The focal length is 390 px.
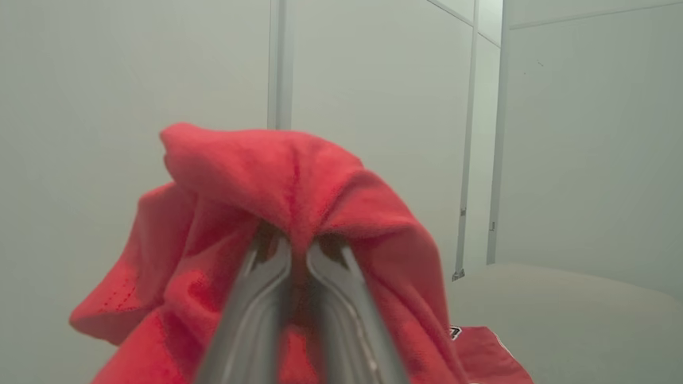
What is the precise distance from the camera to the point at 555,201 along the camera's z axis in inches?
52.28

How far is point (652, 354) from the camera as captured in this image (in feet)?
2.397

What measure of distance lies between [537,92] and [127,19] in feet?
4.124

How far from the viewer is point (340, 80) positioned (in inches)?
36.64

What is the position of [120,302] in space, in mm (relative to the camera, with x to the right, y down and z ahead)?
(-66, 33, 110)

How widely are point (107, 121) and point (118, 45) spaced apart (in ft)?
0.386

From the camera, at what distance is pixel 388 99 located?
1.093 m

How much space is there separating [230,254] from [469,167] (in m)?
1.520

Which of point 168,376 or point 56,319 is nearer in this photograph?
point 168,376

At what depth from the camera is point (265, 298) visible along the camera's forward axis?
0.234 ft

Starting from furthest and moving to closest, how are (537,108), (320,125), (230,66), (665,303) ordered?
1. (537,108)
2. (665,303)
3. (320,125)
4. (230,66)

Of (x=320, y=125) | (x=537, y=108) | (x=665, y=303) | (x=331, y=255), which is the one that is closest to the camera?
(x=331, y=255)

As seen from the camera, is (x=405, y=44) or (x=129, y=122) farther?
(x=405, y=44)

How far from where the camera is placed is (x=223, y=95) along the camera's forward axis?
2.326 ft

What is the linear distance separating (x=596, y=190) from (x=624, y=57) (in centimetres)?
40.5

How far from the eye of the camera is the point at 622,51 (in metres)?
1.176

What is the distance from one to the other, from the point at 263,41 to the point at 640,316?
1.041 meters

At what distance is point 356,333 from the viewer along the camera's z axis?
0.212ft

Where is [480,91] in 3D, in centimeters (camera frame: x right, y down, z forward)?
(51.3, -37.3, 146.4)

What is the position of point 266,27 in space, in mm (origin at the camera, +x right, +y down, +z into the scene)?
(-146, -326, 750)

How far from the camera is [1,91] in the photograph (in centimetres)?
46.4

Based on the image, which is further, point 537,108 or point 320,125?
point 537,108
